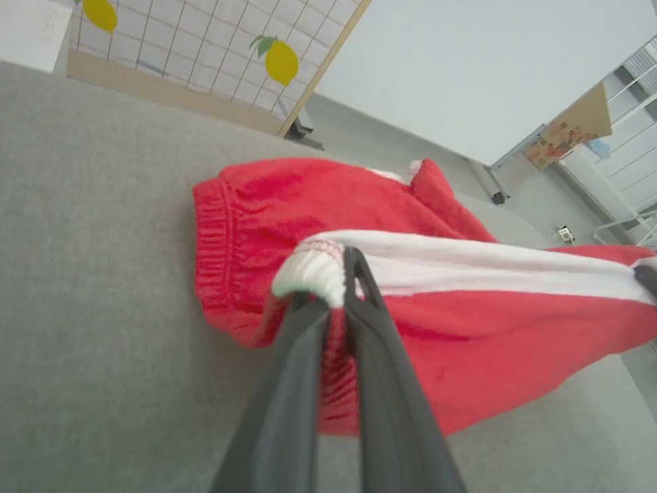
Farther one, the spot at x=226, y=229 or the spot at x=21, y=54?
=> spot at x=21, y=54
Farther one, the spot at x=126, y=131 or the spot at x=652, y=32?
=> spot at x=652, y=32
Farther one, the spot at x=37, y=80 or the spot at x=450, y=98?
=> spot at x=450, y=98
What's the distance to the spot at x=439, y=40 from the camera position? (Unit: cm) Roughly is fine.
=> 94
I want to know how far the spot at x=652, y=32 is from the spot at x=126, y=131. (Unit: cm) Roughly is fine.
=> 168
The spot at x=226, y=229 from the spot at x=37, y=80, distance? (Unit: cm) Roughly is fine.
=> 15
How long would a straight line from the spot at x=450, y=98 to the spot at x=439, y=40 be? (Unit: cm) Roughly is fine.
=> 25
